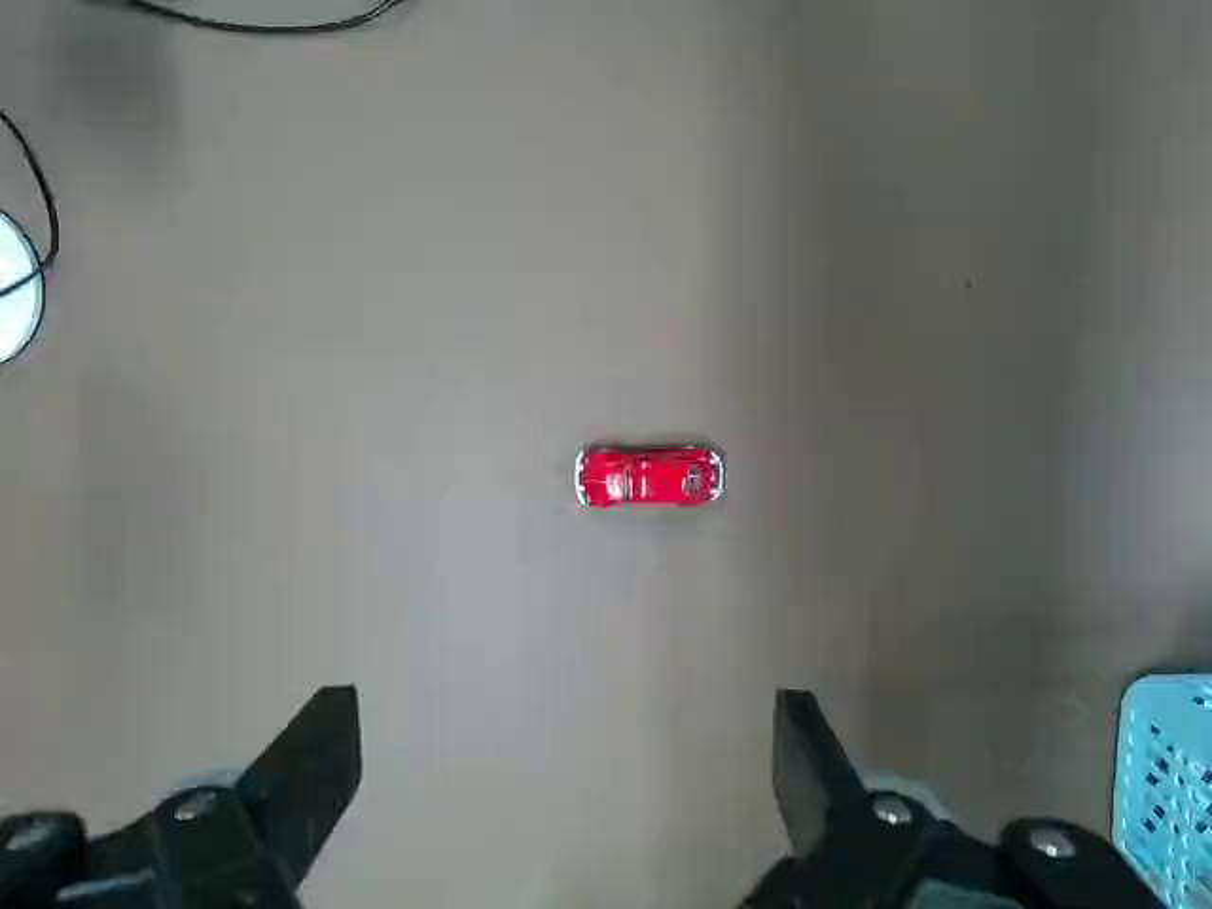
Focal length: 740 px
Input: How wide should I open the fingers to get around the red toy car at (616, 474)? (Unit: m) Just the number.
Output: 0.043
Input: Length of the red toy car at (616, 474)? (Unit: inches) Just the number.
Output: 4.6
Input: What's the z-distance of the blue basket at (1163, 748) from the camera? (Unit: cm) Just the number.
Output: 55.5
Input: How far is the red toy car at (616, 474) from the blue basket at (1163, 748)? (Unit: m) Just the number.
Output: 0.466
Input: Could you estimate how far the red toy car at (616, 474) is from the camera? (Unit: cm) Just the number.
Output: 57.6
